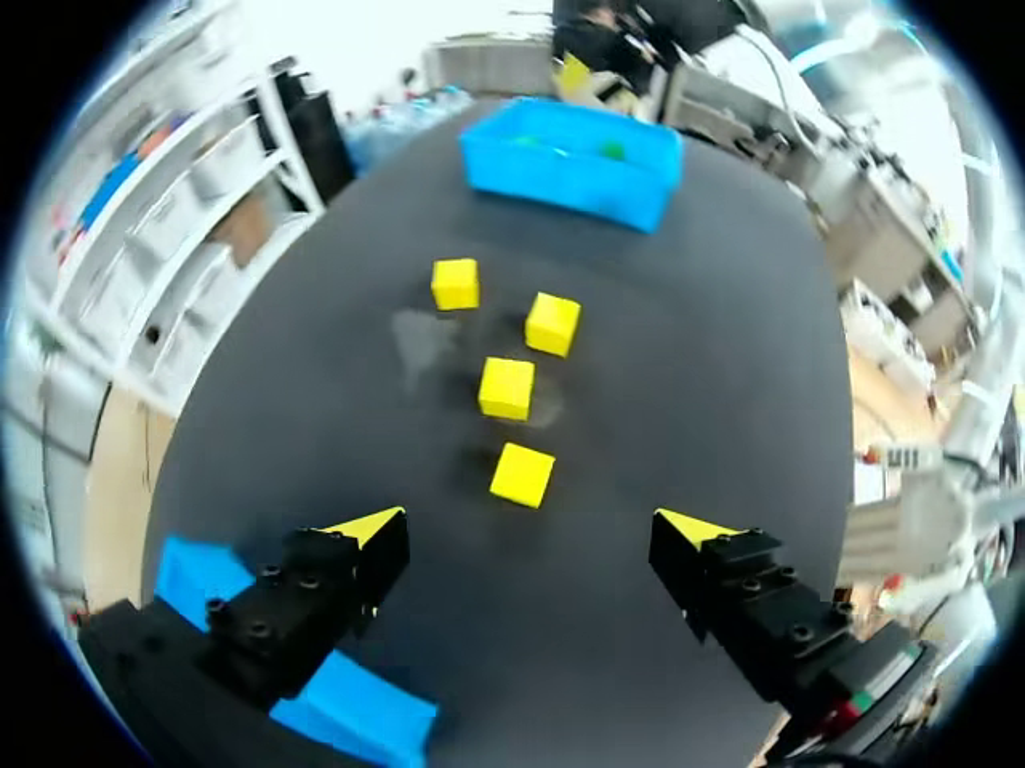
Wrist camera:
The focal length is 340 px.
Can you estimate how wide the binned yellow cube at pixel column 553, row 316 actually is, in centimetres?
About 3.4 centimetres.

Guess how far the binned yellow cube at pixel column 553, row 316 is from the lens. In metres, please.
About 0.234 metres.

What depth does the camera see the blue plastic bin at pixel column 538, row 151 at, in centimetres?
About 27.1 centimetres.

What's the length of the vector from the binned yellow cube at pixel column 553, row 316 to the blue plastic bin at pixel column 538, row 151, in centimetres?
About 18.7 centimetres.

